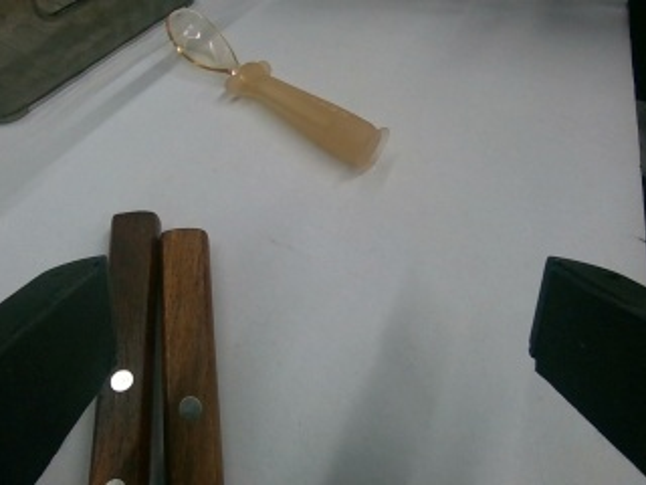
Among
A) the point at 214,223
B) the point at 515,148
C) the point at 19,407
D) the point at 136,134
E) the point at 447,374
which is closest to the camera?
the point at 19,407

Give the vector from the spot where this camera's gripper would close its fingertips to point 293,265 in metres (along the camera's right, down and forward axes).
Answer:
(-0.010, 0.001, 0.042)

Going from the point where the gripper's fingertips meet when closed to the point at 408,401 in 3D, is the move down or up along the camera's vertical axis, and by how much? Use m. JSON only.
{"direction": "down", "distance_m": 0.040}

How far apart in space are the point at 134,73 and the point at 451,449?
20.9 cm

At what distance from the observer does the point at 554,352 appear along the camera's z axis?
80 mm

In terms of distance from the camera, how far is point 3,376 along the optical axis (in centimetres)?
5.5

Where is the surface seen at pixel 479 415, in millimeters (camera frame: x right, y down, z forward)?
(46, 51, 135)

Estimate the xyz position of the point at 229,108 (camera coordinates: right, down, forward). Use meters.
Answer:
(-0.045, -0.064, 0.204)

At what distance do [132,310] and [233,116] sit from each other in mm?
111

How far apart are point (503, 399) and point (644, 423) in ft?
0.248

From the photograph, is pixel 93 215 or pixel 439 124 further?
pixel 439 124

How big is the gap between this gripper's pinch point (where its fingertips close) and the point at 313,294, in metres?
0.038

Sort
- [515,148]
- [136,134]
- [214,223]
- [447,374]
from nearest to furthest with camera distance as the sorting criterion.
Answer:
[447,374] → [214,223] → [136,134] → [515,148]

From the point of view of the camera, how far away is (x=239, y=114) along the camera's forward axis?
202 mm

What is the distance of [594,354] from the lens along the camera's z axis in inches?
2.89

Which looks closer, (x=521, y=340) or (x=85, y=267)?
(x=85, y=267)

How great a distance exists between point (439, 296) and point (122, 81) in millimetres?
175

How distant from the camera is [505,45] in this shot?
0.281m

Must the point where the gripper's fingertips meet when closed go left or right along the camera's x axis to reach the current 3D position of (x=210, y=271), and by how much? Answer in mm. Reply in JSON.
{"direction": "left", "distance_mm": 38}

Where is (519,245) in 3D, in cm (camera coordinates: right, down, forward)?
(7.7, 0.1, 18.0)

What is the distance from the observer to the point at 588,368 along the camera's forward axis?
0.245 ft

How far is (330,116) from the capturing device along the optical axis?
0.622 ft

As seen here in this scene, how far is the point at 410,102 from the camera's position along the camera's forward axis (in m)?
0.229

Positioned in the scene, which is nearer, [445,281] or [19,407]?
[19,407]

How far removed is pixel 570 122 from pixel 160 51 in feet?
0.712

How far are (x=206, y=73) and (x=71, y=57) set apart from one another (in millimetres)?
63

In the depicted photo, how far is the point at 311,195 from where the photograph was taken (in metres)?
0.178
